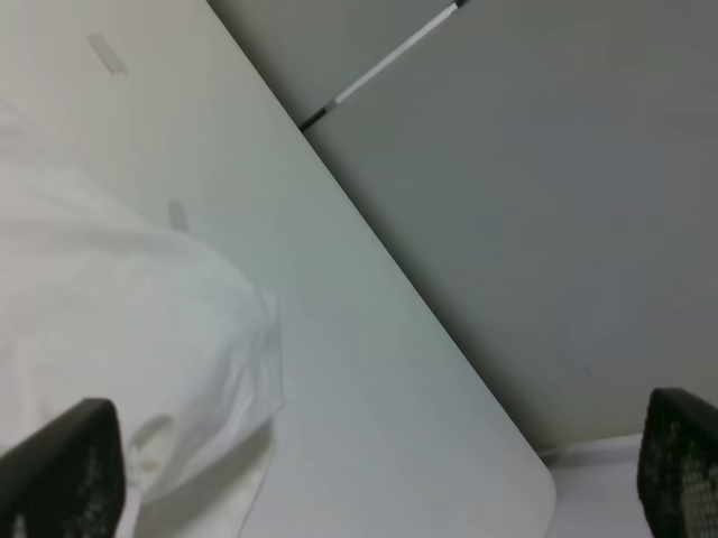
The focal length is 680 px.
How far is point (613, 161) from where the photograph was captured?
19.28 inches

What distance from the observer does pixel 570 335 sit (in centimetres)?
60.6

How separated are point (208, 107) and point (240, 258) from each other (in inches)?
4.99

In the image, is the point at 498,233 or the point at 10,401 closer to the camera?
the point at 10,401

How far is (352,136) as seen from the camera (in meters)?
0.603

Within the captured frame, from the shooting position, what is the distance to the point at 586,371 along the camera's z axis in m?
0.620

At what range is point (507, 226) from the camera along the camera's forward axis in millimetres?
573

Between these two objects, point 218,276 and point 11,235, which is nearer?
point 11,235

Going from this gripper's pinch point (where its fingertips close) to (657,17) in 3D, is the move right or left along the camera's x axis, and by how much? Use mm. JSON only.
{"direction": "right", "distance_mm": 179}

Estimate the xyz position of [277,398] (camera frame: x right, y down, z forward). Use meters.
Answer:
(-0.063, 0.096, 0.512)

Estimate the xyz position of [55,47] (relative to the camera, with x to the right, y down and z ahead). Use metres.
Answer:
(-0.210, -0.153, 0.473)

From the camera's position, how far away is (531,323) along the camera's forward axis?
0.622 meters

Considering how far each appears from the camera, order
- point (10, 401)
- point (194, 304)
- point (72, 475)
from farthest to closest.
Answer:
1. point (194, 304)
2. point (10, 401)
3. point (72, 475)

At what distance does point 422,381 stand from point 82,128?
352mm

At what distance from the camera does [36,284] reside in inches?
16.46

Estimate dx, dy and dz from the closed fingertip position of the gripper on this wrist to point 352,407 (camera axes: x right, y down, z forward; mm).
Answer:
(-10, 83, 440)

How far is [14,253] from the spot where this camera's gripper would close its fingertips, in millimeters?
364

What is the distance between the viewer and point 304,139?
2.017ft

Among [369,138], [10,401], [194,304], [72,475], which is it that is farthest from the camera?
[369,138]

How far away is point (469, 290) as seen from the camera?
64.0cm

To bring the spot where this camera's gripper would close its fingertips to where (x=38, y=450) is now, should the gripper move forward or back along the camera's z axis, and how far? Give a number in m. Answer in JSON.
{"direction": "back", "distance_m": 0.026}

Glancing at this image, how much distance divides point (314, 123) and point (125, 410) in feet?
1.016

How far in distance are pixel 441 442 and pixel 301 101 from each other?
1.087ft

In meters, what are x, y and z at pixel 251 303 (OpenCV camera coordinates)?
(-0.084, 0.025, 0.521)

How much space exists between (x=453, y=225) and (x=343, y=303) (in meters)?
0.119

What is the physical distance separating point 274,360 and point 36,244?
0.184 m

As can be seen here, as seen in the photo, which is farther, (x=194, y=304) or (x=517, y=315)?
(x=517, y=315)
